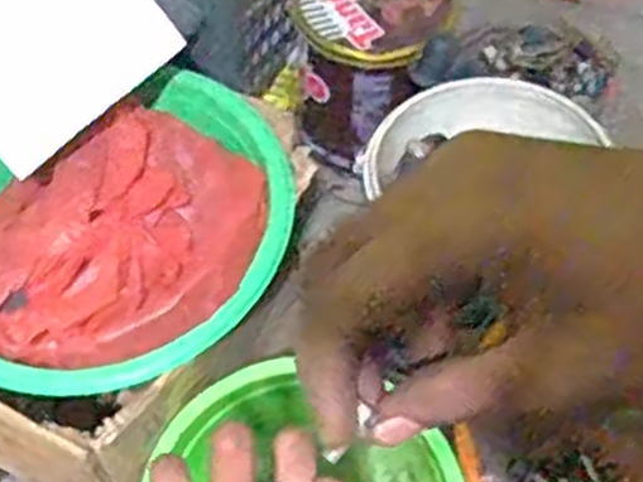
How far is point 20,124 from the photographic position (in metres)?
0.64

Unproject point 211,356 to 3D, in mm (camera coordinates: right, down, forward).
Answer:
(-71, 75, 601)

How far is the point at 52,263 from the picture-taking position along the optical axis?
61.2cm

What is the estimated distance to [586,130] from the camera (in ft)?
2.43

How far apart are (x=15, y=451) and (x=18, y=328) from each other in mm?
103

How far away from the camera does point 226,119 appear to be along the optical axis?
0.71 metres

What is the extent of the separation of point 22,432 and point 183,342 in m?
0.12

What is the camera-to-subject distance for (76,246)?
61.5cm

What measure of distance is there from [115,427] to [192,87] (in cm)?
27.6

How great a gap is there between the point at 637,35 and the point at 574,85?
26.2 cm

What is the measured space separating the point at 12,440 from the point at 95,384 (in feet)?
0.29

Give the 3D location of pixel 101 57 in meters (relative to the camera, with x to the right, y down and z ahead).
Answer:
(-0.151, -0.125, 0.658)

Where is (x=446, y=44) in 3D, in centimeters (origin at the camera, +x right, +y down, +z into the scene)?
(10.4, -16.2, 81.5)

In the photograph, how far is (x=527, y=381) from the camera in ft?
0.87

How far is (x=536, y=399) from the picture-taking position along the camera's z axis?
0.27 m

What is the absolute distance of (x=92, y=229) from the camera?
617 millimetres

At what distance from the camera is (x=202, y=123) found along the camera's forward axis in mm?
719

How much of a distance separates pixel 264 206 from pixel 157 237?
0.255 ft
